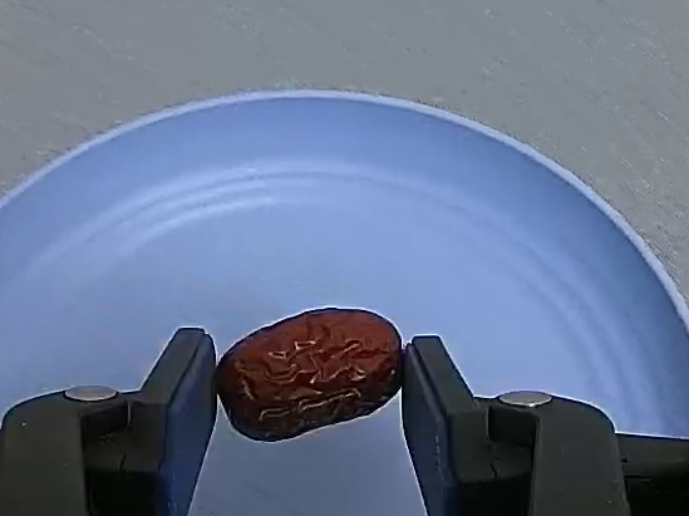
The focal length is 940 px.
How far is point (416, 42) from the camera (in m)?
0.304
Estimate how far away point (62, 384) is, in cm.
22.6
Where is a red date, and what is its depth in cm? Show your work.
Position in the image: (310, 372)
Endpoints: (294, 316), (327, 426)
Size in the image = √((327 - 294)² + (426 - 316)²) = 115 px
True size ≈ 1.8 cm
Distance = focal length × true size / size in the image = 940 × 1.8 / 115 = 14.7 cm
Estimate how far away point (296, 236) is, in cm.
25.0
